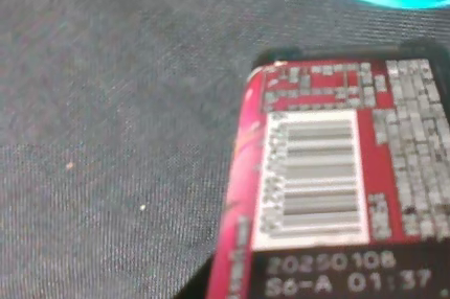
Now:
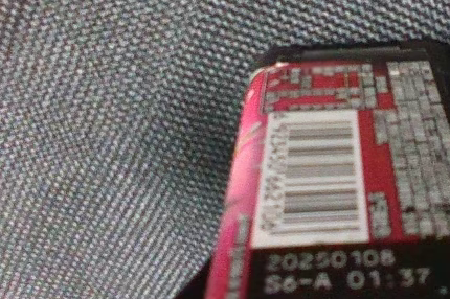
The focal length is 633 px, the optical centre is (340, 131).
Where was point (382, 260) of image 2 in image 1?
moved
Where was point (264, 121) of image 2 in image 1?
moved
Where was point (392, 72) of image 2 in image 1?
moved
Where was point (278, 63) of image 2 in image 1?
moved
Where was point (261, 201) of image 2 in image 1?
moved
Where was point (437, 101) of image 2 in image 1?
moved
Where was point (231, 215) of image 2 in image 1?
moved
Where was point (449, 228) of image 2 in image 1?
moved
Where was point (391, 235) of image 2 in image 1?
moved
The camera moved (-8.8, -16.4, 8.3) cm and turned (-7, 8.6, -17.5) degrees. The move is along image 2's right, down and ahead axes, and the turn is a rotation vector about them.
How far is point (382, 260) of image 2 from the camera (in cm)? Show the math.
In image 1: it moved, so can't triangulate
Depth by eye ≈ 8.4 cm
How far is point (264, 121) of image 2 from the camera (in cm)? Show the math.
In image 1: it moved, so can't triangulate
Depth by eye ≈ 11.0 cm
